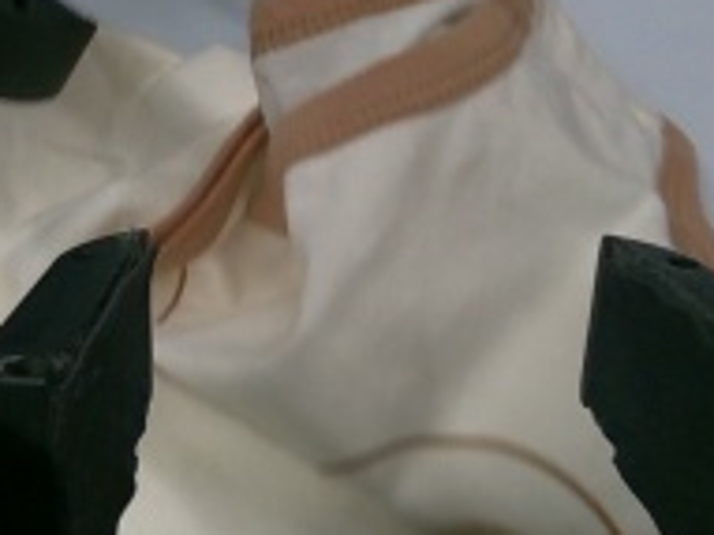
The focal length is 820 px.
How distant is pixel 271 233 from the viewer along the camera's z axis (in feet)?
0.59

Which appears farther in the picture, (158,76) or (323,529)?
(158,76)

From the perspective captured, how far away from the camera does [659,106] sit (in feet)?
0.68

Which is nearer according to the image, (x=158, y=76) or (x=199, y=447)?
(x=199, y=447)

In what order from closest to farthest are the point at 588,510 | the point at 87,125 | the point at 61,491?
the point at 61,491
the point at 588,510
the point at 87,125

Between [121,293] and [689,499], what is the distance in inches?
2.33

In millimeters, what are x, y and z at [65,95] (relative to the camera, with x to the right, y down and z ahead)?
(-80, -47, 216)

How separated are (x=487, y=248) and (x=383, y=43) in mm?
44

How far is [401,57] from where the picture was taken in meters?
0.15

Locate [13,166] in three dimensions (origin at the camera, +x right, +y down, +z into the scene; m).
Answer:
(-0.091, -0.027, 0.208)

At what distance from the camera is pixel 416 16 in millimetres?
156

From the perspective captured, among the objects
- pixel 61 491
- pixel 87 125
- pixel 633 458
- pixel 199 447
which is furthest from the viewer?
pixel 87 125

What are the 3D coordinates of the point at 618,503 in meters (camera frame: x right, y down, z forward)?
(0.042, 0.038, 0.138)

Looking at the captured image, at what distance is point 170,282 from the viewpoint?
178mm

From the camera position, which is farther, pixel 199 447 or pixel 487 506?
pixel 199 447

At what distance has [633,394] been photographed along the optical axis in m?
0.09

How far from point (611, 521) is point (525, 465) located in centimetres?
1.7

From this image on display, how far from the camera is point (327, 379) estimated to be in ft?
0.47

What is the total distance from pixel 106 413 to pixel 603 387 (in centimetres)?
5.7

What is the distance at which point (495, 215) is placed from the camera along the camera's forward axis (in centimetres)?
14.9

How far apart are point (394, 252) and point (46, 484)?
0.09 metres

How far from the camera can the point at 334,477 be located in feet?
0.53
